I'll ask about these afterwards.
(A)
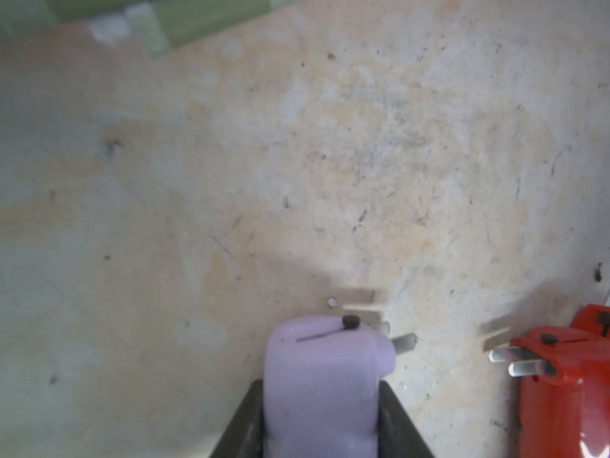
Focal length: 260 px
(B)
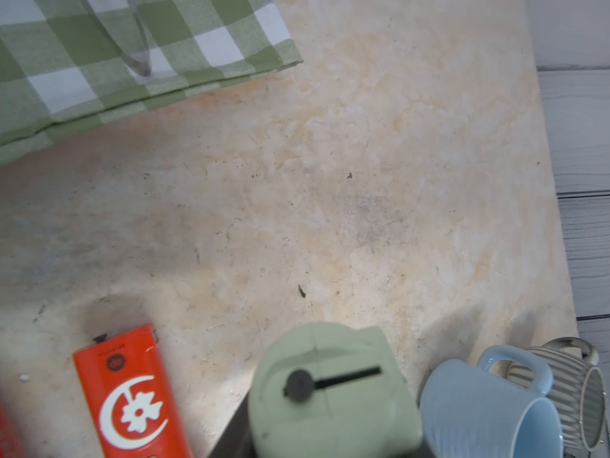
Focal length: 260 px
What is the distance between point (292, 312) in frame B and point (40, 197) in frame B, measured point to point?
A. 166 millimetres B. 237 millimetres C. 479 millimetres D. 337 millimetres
A
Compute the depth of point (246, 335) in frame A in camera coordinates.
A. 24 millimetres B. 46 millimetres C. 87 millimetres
C
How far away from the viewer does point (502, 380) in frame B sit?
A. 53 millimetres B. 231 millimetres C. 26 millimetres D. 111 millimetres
B
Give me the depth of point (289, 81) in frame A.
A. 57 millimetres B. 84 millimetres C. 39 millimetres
B
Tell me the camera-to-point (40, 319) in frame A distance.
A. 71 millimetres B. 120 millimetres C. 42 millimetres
A
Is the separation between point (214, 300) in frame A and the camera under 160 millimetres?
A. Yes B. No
A
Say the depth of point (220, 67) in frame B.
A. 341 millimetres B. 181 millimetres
B
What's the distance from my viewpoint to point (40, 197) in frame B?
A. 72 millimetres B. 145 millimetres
B
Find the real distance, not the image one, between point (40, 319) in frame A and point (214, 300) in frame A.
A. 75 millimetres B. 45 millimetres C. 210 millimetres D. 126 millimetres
B
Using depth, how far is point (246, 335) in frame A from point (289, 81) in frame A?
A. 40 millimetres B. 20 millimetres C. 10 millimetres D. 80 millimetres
D
